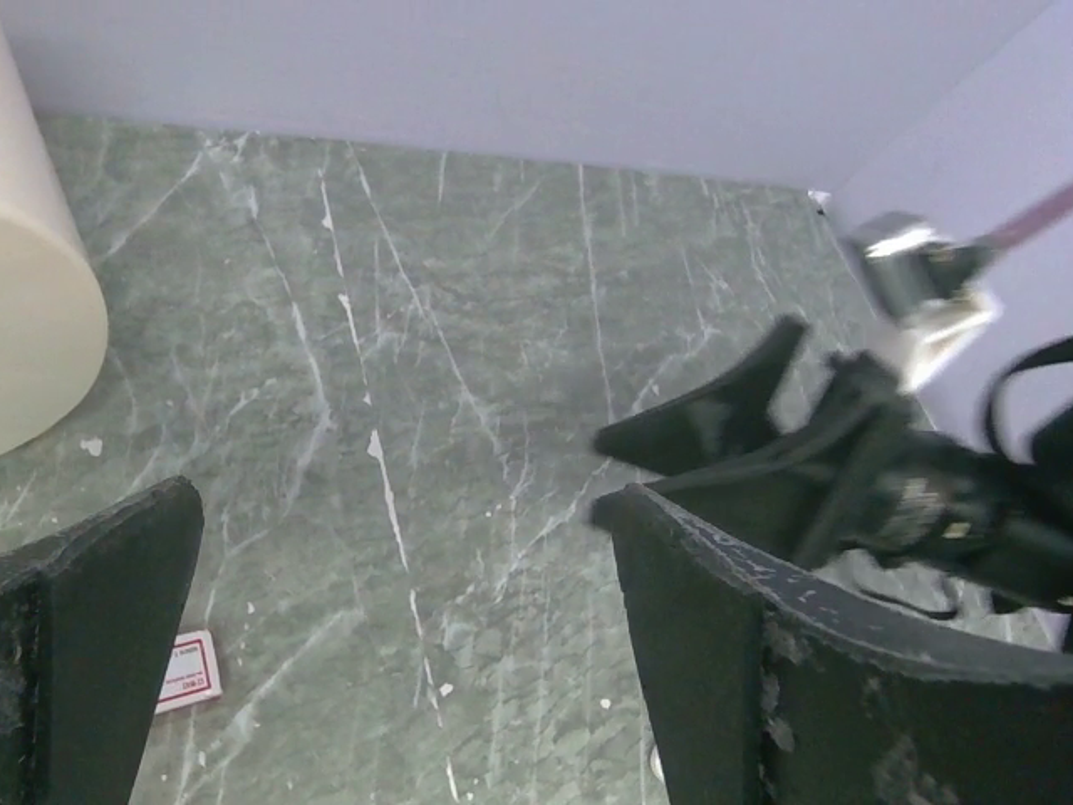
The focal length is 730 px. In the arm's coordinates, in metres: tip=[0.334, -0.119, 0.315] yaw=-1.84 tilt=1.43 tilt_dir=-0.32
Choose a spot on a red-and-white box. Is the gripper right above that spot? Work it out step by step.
Red-and-white box: pixel (195, 680)
Spot straight below the gripper: (227, 702)
Offset right in the image ≈ -0.020 m
Offset up in the image ≈ 0.008 m
Image right, in the arm's axes = (cos(yaw), sin(yaw)) = (cos(-1.84), sin(-1.84)) = (-0.266, -0.964)
Image up, in the arm's axes = (-sin(yaw), cos(yaw)) = (0.964, -0.266)
Move = offset right · image right + offset up · image up = -0.020 · (-0.266, -0.964) + 0.008 · (0.964, -0.266) = (0.013, 0.017) m
Goal = tip + move = (0.334, -0.119) + (0.013, 0.017) = (0.347, -0.102) m
Length of the move = √(0.013² + 0.017²) = 0.021 m
Lined up (within 0.02 m)? 0.021 ≥ 0.02, so no
